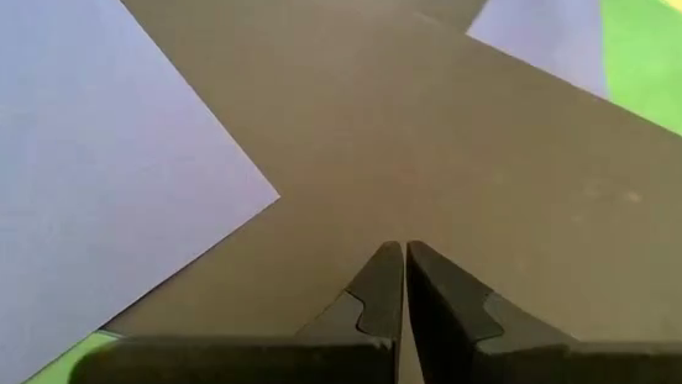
the spot at x=83, y=203 range from camera: 12.4 cm.
the spot at x=287, y=174 z-depth: 13.9 cm.
the spot at x=331, y=68 camera range: 15.8 cm.
lens-to-spot at x=169, y=259 distance: 12.3 cm.
